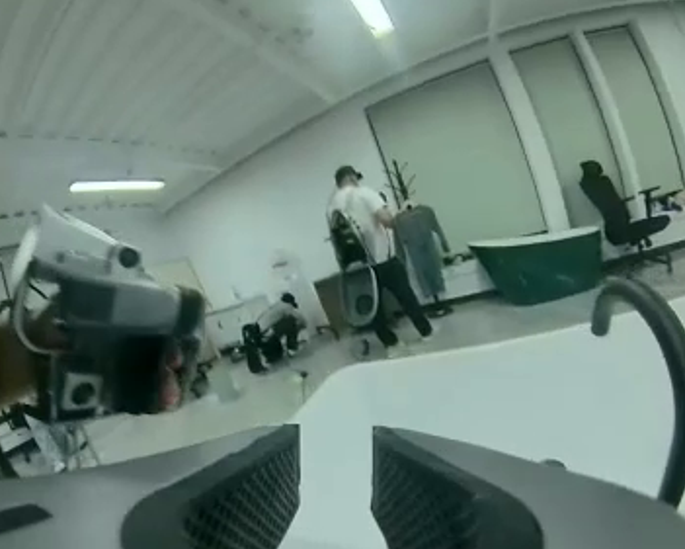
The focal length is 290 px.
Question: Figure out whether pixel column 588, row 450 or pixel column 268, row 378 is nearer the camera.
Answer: Pixel column 588, row 450 is the nearer one.

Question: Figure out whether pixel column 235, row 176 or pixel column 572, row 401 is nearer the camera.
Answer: Pixel column 572, row 401 is the nearer one.

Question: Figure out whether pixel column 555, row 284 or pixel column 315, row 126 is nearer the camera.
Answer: Pixel column 555, row 284 is the nearer one.

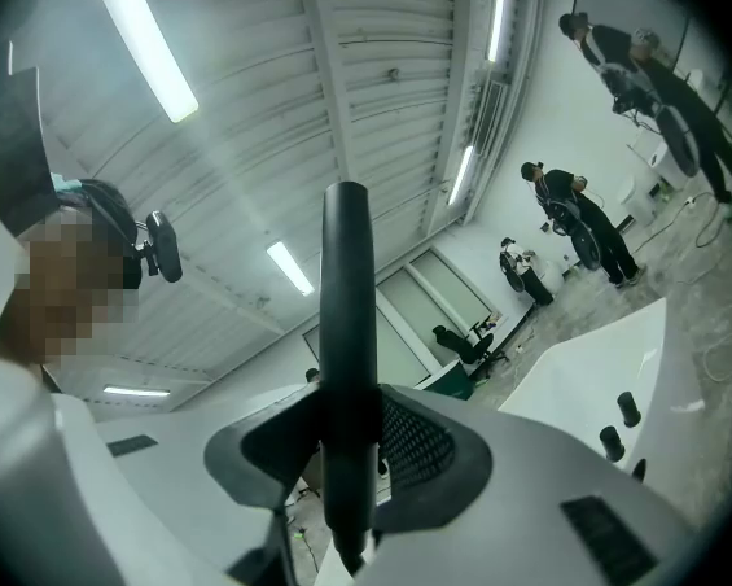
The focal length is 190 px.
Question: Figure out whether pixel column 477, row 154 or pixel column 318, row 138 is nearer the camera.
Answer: Pixel column 318, row 138 is the nearer one.

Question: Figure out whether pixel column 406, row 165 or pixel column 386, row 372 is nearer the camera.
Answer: Pixel column 406, row 165 is the nearer one.

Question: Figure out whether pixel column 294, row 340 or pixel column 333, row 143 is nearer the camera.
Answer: Pixel column 333, row 143 is the nearer one.

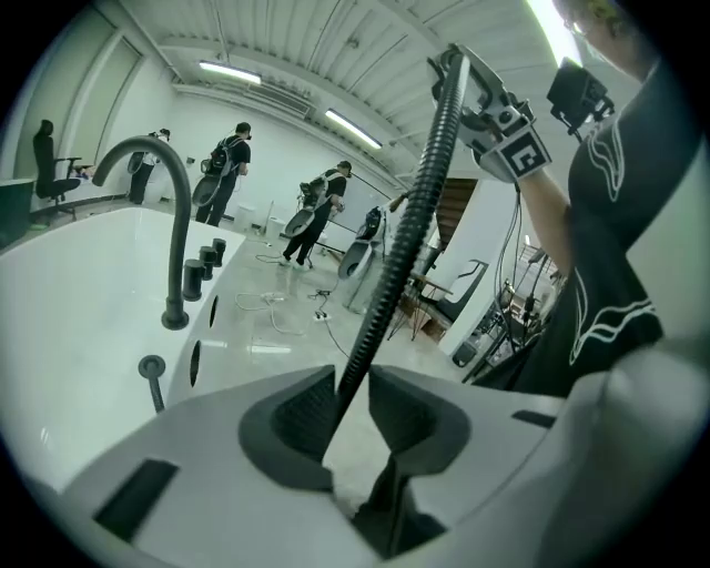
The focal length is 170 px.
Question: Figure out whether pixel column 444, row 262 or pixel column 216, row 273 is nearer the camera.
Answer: Pixel column 216, row 273 is the nearer one.

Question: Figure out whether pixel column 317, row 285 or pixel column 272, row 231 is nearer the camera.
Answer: Pixel column 317, row 285 is the nearer one.

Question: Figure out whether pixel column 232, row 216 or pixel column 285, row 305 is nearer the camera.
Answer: Pixel column 285, row 305 is the nearer one.

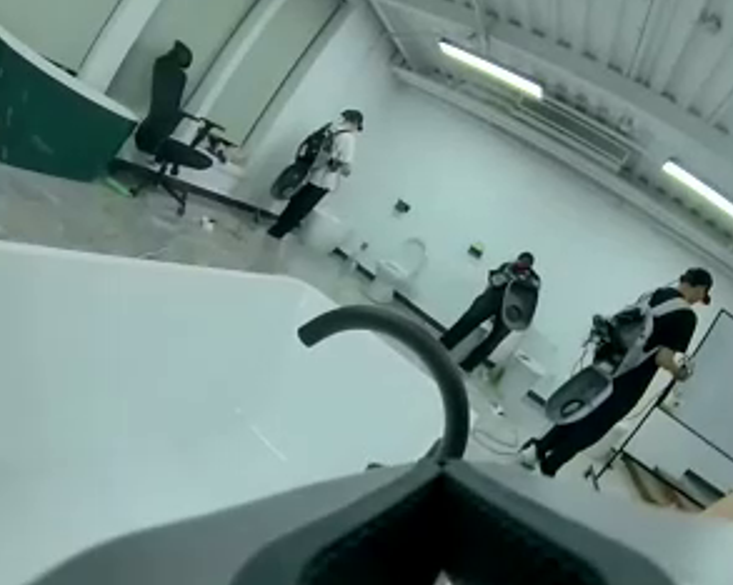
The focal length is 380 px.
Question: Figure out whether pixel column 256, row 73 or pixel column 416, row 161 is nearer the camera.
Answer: Pixel column 256, row 73 is the nearer one.

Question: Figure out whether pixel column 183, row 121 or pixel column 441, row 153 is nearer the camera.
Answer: Pixel column 183, row 121 is the nearer one.

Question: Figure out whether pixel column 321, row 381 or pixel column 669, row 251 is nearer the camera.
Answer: Pixel column 321, row 381 is the nearer one.

